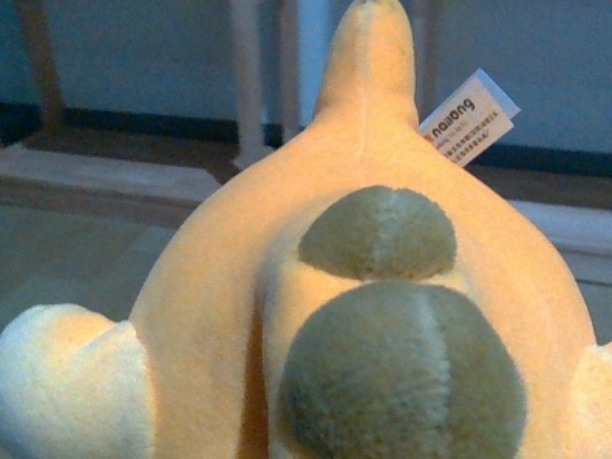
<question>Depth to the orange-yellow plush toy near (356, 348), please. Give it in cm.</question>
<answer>6.2cm.</answer>
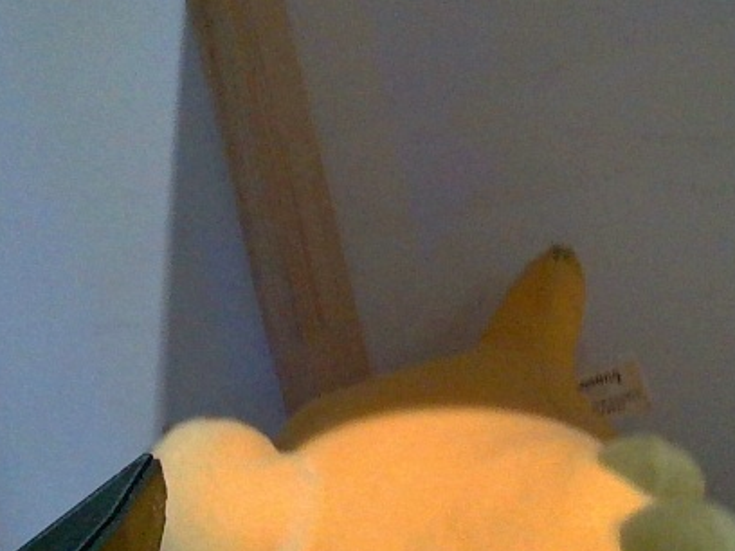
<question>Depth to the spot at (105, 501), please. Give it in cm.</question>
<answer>8.8cm.</answer>
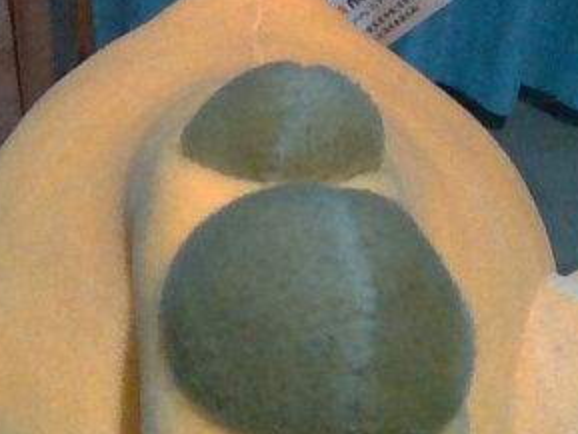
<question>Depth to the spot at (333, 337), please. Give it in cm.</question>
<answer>6.3cm.</answer>
